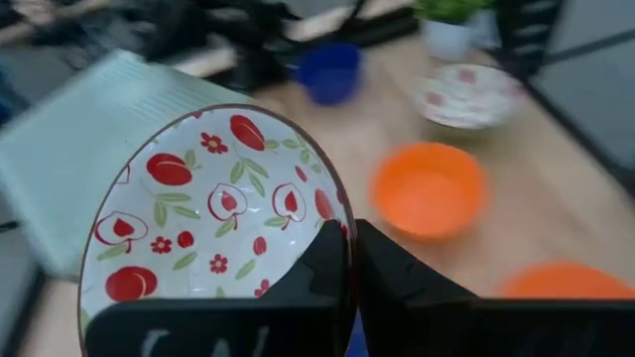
If this photo were rotated a quarter turn clockwise, which part would the potted plant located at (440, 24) end up in, top or bottom?
A: bottom B: top
Answer: A
With the camera turning leftward, would whatever is at the centre of the current view leave the shot later or earlier than the potted plant?
A: earlier B: later
Answer: B
